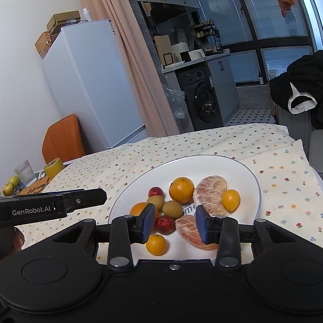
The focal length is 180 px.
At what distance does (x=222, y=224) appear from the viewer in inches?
3.59

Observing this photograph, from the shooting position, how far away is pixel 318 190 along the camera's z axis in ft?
0.604

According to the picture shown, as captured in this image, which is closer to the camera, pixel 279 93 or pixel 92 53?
pixel 279 93

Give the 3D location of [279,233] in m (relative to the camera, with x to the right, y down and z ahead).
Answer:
(0.055, 0.034, 0.070)

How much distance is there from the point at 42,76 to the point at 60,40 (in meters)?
0.484

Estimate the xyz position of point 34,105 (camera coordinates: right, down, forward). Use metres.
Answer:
(-1.014, -0.441, 1.171)

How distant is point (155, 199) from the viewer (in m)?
0.267

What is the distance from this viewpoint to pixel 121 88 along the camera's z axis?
45.03 inches

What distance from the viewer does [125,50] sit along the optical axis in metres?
1.097

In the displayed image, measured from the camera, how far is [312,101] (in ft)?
2.280

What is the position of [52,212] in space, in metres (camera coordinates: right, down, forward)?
(-0.090, 0.041, 0.130)

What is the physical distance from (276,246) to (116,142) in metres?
1.166

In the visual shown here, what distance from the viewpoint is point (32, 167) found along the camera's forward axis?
47.44 inches

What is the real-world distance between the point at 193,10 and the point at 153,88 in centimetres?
171.8

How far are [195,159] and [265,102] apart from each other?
2483mm

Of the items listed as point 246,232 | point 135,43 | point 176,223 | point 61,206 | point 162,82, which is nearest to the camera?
point 246,232

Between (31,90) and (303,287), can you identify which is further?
(31,90)

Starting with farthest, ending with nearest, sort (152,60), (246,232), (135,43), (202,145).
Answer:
(152,60) → (135,43) → (202,145) → (246,232)

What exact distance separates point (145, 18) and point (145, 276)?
1.820m

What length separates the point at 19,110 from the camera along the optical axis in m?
1.081

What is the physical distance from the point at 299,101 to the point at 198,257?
100.9 cm

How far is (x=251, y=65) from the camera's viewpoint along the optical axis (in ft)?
7.038

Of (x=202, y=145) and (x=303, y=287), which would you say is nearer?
(x=303, y=287)
